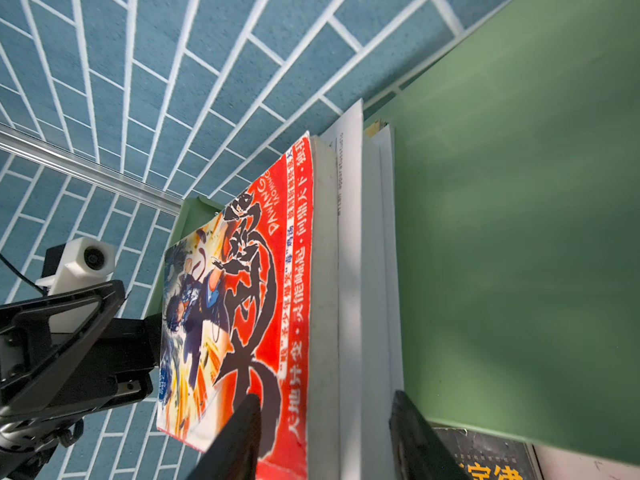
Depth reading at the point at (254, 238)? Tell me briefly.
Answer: The camera sees the point at (254, 238) at a depth of 161mm.
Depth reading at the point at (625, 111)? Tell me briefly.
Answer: The camera sees the point at (625, 111) at a depth of 99mm.
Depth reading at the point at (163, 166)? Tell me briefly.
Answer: The camera sees the point at (163, 166) at a depth of 510mm.
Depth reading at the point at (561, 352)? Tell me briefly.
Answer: The camera sees the point at (561, 352) at a depth of 89mm.
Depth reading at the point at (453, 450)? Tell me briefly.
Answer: The camera sees the point at (453, 450) at a depth of 321mm.
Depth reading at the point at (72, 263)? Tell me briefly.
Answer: The camera sees the point at (72, 263) at a depth of 207mm.
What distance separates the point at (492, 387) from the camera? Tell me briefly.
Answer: The point at (492, 387) appears at a camera distance of 100mm.
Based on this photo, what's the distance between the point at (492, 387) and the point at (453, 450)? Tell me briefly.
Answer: The estimated distance from the point at (453, 450) to the point at (492, 387) is 307mm.
